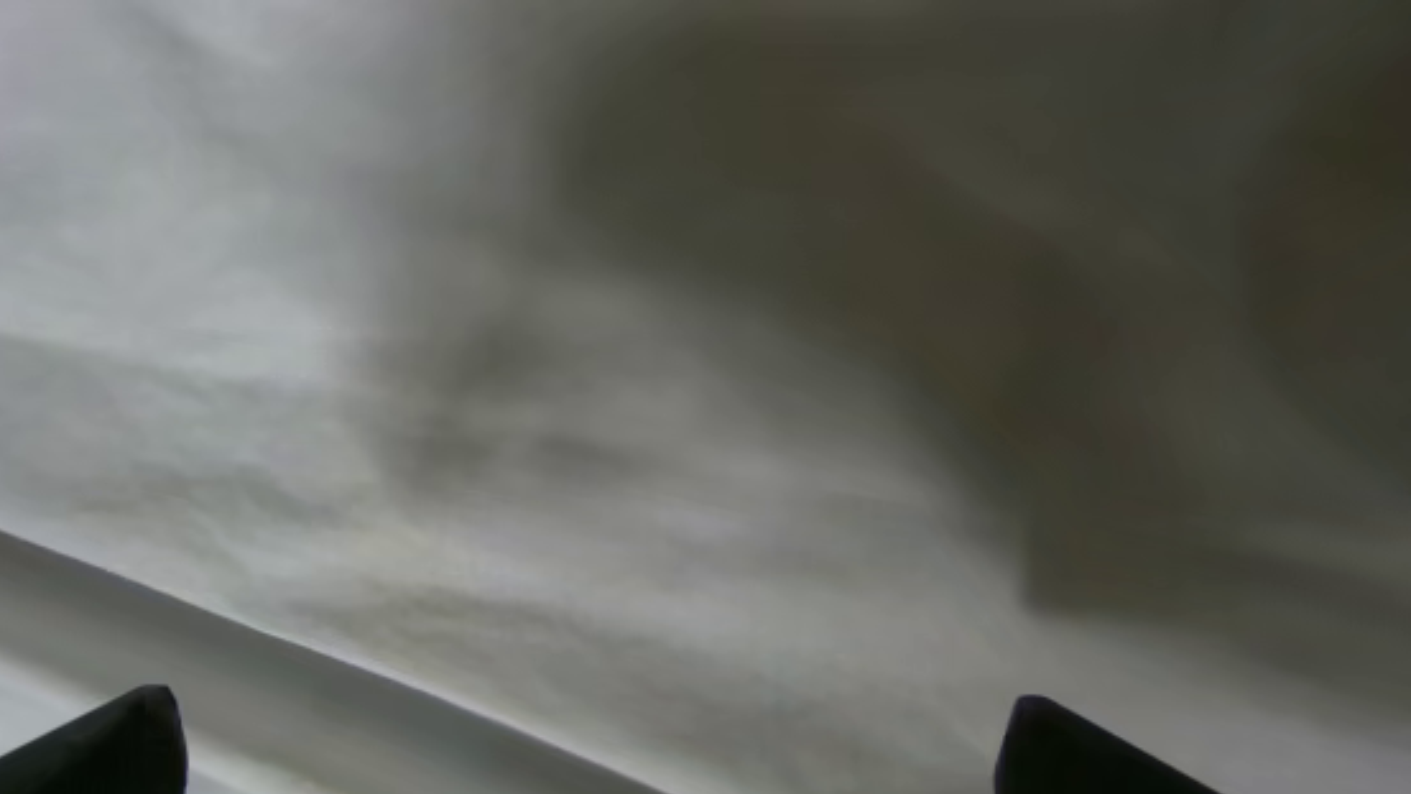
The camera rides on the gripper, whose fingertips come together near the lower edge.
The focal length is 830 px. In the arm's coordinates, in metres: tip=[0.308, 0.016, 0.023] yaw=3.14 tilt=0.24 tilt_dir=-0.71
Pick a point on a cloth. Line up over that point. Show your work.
Cloth: at (741, 381)
Where the gripper would land: (630, 622)
Offset right in the image ~ 0.015 m
Offset up in the image ~ 0.038 m
Image right, in the arm's axes = (cos(yaw), sin(yaw)) = (cos(3.14), sin(3.14)) = (-1.000, 0.002)
Image up, in the arm's axes = (-sin(yaw), cos(yaw)) = (-0.002, -1.000)
Move = offset right * image right + offset up * image up = 0.015 * (-1.000, 0.002) + 0.038 * (-0.002, -1.000) = (-0.015, -0.038) m
Goal = tip + move = (0.308, 0.016) + (-0.015, -0.038) = (0.293, -0.022) m
Distance to move = sqrt((-0.015)**2 + (-0.038)**2) = 0.041 m
Lined up already (within 0.02 m)? 0.041 >= 0.02, so no
